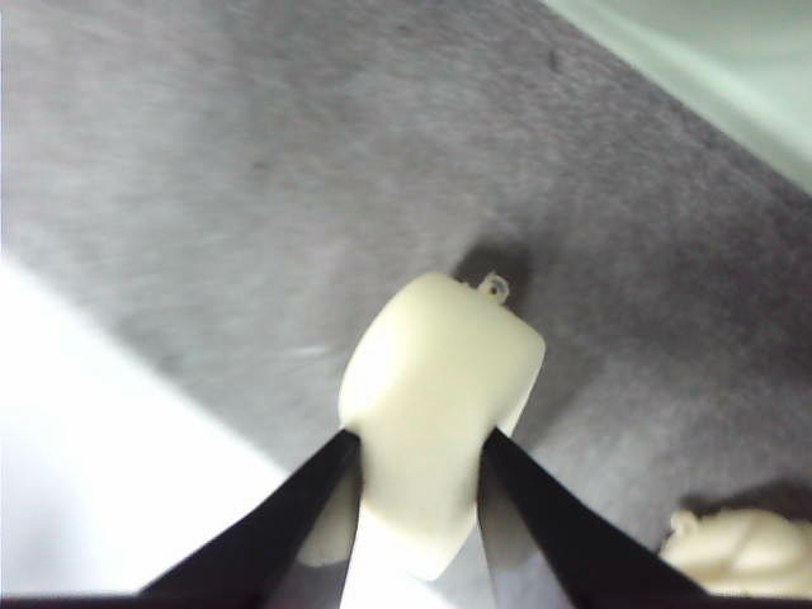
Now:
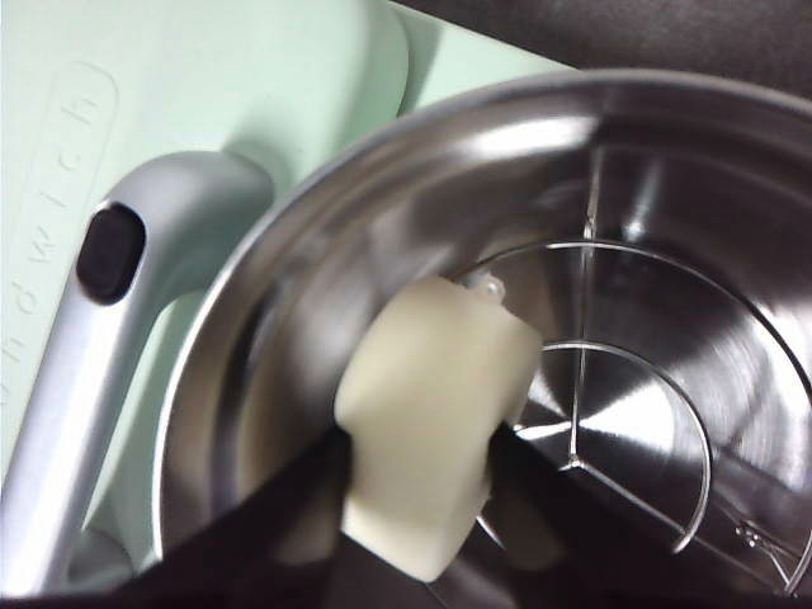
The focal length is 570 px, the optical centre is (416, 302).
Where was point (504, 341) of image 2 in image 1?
moved
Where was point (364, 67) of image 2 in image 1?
out of view
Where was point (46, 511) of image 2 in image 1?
out of view
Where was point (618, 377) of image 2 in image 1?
out of view
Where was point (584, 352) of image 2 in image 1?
out of view
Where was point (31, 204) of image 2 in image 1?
out of view
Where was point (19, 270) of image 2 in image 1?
out of view
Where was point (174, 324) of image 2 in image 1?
out of view
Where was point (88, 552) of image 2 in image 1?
out of view
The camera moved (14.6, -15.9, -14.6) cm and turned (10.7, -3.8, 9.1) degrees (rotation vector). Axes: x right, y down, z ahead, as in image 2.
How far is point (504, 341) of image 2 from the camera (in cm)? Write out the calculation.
In image 1: it moved, so can't triangulate
Depth by eye ≈ 11.3 cm
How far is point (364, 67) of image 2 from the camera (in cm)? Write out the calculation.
In image 1: out of view, so can't triangulate
Depth by eye ≈ 14.8 cm
